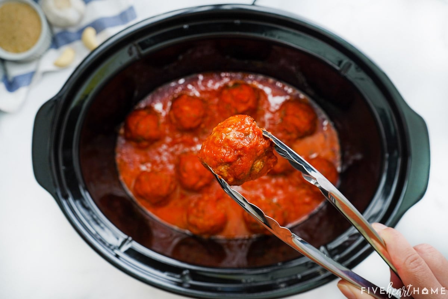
Before I do anything, I need to know how wide the meatball at <238, 150> is.
A: 0.260 m
B: 0.146 m
C: 0.081 m
D: 0.046 m
D

From this vantage point, how far off is the slow cooker handle at <416, 161>?
A: 0.796 m
B: 0.396 m
B

I'm curious how long the slow cooker handle at <416, 161> is.
A: 0.049 m
B: 0.084 m
B

